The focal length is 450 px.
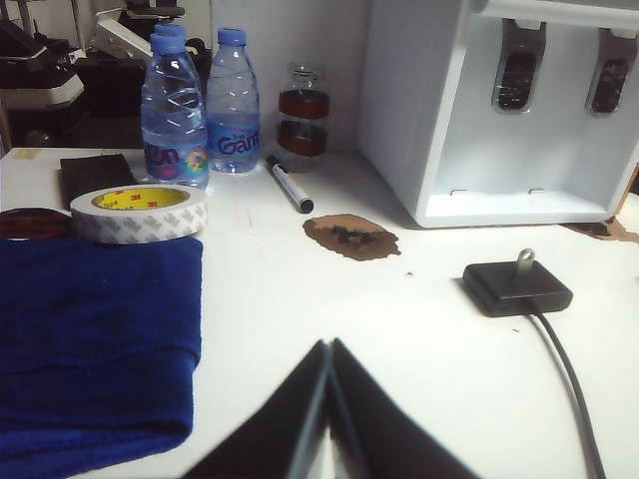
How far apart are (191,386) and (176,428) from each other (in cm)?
2.9

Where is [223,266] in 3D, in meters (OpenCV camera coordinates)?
(-0.091, 0.022, 0.390)

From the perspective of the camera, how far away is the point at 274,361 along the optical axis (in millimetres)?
309

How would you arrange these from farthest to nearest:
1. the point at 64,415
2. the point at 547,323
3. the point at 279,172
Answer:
the point at 279,172 → the point at 547,323 → the point at 64,415

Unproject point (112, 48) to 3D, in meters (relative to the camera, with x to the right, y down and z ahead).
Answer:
(-2.042, -1.824, 4.308)

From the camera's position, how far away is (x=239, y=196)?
1.661 ft

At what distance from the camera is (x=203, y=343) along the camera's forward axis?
315 millimetres

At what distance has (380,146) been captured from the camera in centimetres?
56.4

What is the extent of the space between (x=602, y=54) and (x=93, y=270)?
488 mm

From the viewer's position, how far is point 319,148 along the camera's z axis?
594 mm

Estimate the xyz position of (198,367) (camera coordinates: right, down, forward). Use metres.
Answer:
(-0.085, 0.083, 0.298)

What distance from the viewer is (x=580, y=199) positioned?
536mm

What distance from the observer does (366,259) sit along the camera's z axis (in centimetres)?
41.9

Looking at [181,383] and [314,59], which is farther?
[314,59]

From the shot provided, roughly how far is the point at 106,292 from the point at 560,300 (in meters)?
0.350

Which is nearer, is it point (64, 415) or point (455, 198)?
point (64, 415)

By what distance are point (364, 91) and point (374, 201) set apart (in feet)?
0.586

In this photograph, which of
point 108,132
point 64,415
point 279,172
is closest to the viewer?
point 64,415

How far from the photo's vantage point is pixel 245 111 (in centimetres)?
53.1

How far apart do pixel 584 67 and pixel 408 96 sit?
174 millimetres

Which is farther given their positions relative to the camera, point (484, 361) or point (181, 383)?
point (484, 361)

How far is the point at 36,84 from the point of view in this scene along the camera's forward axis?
2.369 metres

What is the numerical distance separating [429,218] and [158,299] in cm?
27.8
